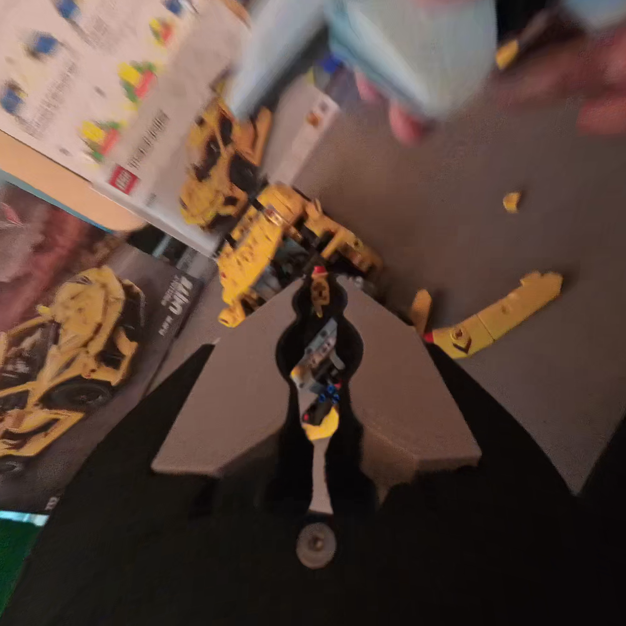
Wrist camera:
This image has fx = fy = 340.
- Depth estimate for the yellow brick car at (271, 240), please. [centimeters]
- 24.2 centimeters
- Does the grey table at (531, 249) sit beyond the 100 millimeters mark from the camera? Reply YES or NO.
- YES
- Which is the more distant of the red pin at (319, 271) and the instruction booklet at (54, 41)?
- the instruction booklet
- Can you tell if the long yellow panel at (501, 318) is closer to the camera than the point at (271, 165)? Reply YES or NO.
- YES
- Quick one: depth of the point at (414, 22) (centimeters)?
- 8.6 centimeters
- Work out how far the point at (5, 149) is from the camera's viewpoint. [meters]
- 0.422 meters
